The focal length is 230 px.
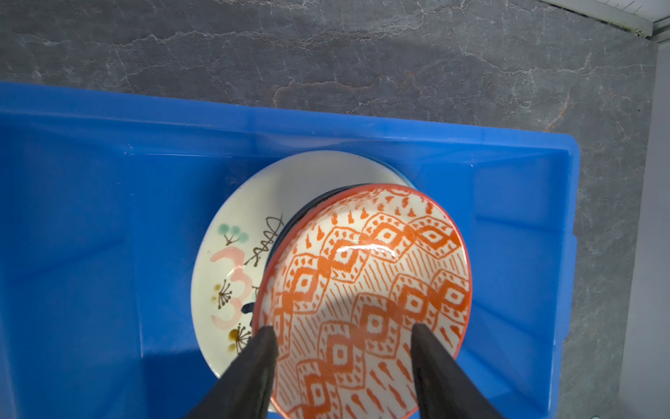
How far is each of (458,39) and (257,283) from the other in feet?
1.032

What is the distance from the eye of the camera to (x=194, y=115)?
108mm

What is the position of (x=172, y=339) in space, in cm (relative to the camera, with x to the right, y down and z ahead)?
(-13.8, 10.4, 19.6)

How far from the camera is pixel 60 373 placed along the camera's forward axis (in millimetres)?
119

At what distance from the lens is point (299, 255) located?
13.6cm

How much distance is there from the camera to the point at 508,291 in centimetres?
24.4

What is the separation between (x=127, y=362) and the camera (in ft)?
0.567

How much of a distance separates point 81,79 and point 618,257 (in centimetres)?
72.7

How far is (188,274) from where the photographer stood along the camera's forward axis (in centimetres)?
19.5

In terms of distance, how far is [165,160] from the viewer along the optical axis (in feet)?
0.600

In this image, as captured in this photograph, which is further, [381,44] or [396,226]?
[381,44]

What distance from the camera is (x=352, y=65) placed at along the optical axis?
22.9 centimetres

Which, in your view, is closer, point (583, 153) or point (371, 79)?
point (371, 79)

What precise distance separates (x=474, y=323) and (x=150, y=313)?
33.1 centimetres

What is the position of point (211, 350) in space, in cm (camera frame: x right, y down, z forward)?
(-9.1, 9.6, 16.7)

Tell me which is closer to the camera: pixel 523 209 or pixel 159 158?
pixel 159 158

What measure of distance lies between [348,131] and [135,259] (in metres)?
0.188
